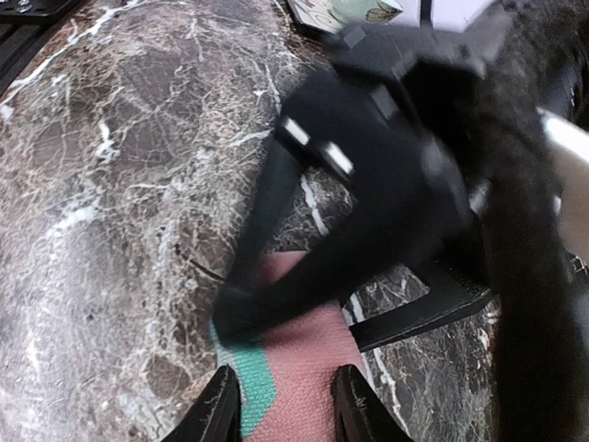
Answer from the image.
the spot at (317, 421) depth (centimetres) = 7.9
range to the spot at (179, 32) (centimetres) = 22.6
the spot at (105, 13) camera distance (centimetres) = 20.7
